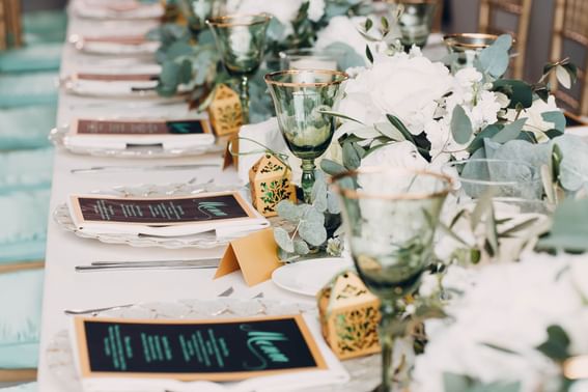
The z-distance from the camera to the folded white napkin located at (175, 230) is 150.9 centimeters.
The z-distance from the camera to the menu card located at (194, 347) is 124.2 centimeters.
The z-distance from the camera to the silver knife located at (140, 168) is 183.1 centimeters.
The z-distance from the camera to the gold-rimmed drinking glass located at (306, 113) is 147.2 centimeters.
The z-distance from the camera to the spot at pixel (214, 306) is 133.1 centimeters.
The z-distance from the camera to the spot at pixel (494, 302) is 108.2 centimeters.
